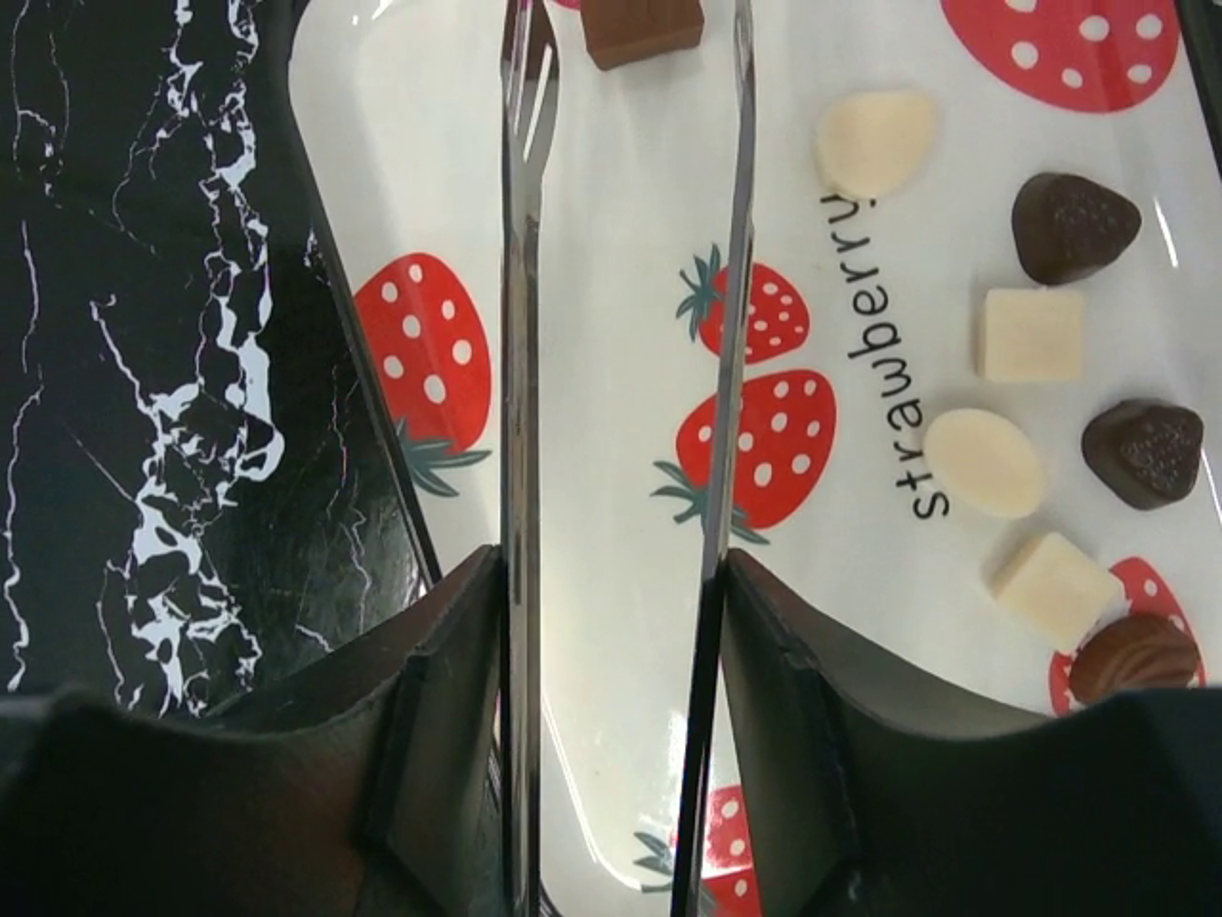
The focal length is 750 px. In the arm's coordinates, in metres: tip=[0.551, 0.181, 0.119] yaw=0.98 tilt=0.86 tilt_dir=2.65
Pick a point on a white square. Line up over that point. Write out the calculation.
White square: at (1033, 342)
Spot straight below the gripper: (649, 519)
Offset right in the image ~ 0.113 m
Offset up in the image ~ 0.052 m
Image right, in the arm's axes = (cos(yaw), sin(yaw)) = (cos(0.98), sin(0.98)) = (0.557, 0.830)
Image up, in the arm's axes = (-sin(yaw), cos(yaw)) = (-0.830, 0.557)
Move = offset right * image right + offset up * image up = 0.113 * (0.557, 0.830) + 0.052 * (-0.830, 0.557) = (0.020, 0.123) m
Target = tip + move = (0.551, 0.181) + (0.020, 0.123) = (0.571, 0.304) m
Distance to move = sqrt(0.020**2 + 0.123**2) = 0.125 m
Already lined up (within 0.02 m)? 0.125 >= 0.02, so no
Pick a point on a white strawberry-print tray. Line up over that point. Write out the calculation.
White strawberry-print tray: at (867, 291)
Spot straight below the gripper: (649, 519)
Offset right in the image ~ 0.070 m
Offset up in the image ~ 0.072 m
Image right, in the arm's axes = (cos(yaw), sin(yaw)) = (cos(0.98), sin(0.98)) = (0.557, 0.830)
Image up, in the arm's axes = (-sin(yaw), cos(yaw)) = (-0.830, 0.557)
Move = offset right * image right + offset up * image up = 0.070 * (0.557, 0.830) + 0.072 * (-0.830, 0.557) = (-0.021, 0.098) m
Target = tip + move = (0.551, 0.181) + (-0.021, 0.098) = (0.530, 0.279) m
Distance to move = sqrt((-0.021)**2 + 0.098**2) = 0.100 m
Already lined up (within 0.02 m)? 0.100 >= 0.02, so no
